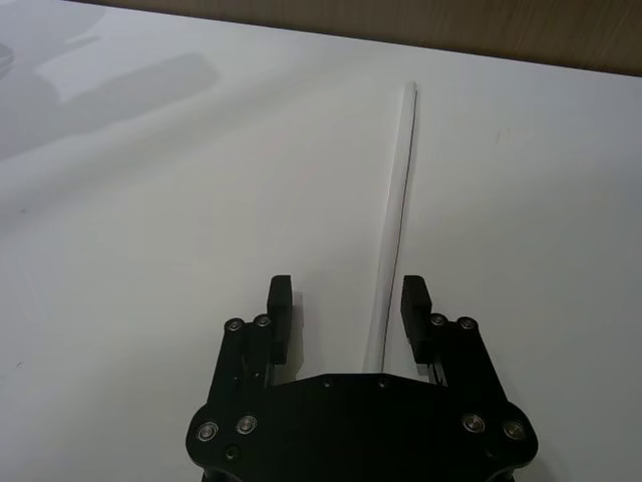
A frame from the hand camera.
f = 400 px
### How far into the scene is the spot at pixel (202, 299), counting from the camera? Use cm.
The estimated depth of the spot at pixel (202, 299) from the camera is 18.8 centimetres.

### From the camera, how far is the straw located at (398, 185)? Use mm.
The camera sees the straw located at (398, 185) at a depth of 238 millimetres.

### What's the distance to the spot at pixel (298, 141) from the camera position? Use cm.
The estimated depth of the spot at pixel (298, 141) from the camera is 26.1 centimetres.

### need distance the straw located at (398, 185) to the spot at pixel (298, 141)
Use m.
Going straight from the straw located at (398, 185) to the spot at pixel (298, 141) covers 0.074 metres.

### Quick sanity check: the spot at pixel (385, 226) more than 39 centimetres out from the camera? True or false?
False.

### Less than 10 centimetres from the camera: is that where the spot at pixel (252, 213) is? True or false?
False.

